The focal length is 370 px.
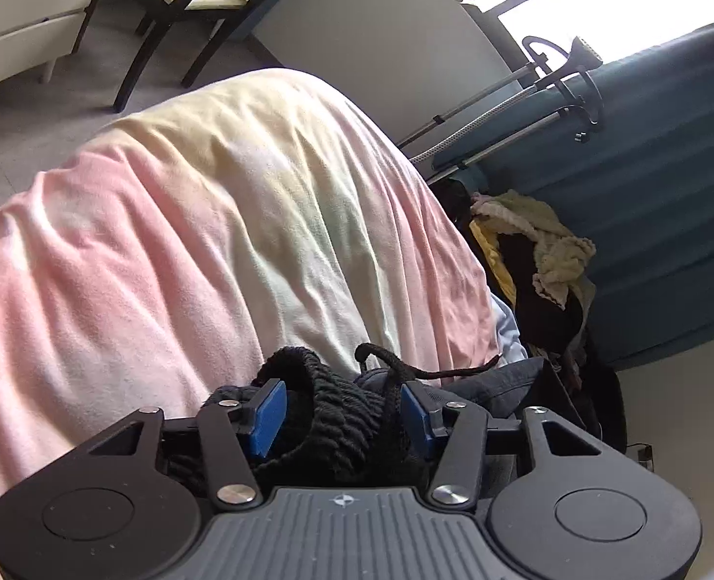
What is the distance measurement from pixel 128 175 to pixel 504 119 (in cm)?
121.6

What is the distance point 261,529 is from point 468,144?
1305 millimetres

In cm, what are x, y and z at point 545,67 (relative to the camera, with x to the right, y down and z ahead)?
(60.8, -71.7, 89.2)

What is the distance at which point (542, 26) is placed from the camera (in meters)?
1.066

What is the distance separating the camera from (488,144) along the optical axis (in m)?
1.101

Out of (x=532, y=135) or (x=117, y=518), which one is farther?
(x=532, y=135)

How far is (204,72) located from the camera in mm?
1128

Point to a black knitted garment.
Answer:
(343, 433)

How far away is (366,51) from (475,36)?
0.457 m

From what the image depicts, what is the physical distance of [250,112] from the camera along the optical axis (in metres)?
0.277

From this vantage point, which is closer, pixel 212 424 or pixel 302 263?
pixel 212 424

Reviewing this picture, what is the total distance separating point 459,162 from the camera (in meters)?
1.170

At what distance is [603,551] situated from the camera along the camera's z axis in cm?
3.8

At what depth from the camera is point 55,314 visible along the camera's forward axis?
12.1 centimetres

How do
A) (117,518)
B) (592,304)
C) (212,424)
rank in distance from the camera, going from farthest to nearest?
(592,304), (212,424), (117,518)

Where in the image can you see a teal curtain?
(665, 169)

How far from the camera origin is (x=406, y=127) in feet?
4.680

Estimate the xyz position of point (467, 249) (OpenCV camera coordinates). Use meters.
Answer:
(0.152, -0.056, 0.487)

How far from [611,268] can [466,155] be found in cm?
98.0

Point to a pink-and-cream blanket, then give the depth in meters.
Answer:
(177, 229), 0.198 meters
